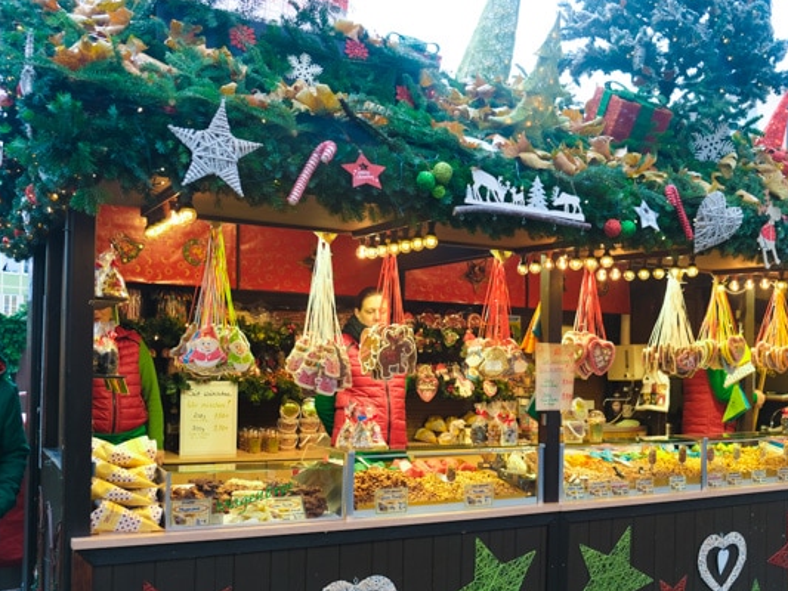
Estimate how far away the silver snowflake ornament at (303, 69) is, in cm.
464.5
